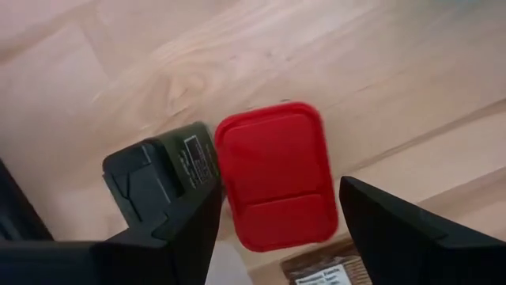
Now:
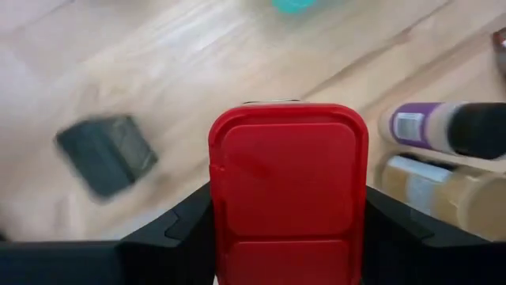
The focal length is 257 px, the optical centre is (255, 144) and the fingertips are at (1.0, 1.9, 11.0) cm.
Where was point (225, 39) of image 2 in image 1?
[344, 30]
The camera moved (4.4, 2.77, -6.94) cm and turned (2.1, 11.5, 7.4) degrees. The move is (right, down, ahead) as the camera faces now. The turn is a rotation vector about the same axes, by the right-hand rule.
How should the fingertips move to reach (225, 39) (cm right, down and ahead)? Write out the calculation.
In image 1: (344, 30)
Lens distortion: small
With the camera's turn undone = (344, 30) rotated by (-2.1, -11.5, -7.4) degrees = (275, 39)
Disparity in x = 275 - 225 = 50 px
Pixels from centre = 275 - 255 = 20 px
Depth = (focal length · move right - pixels from centre · move ahead) / disparity = (257 · 4.4 - 20 · (-6.94)) / 50 = (1130.8 - (-138.8)) / 50 = 1269.6 / 50 = 25.4 cm
Right of the camera = (x - centre x) · depth / focal length = (225 - 255) · 25.4 / 257 = -3.0 cm
Down from the camera = (y - centre y) · depth / focal length = (39 - 144) · 25.4 / 257 = -10.4 cm
From the fingertips = (right, down, depth) - fingertips = (-3.0, -10.4, 25.4) - (1.0, 1.9, 11.0) = (-4.0, -12.3, 14.4) cm
Is that point where the fingertips would close? no
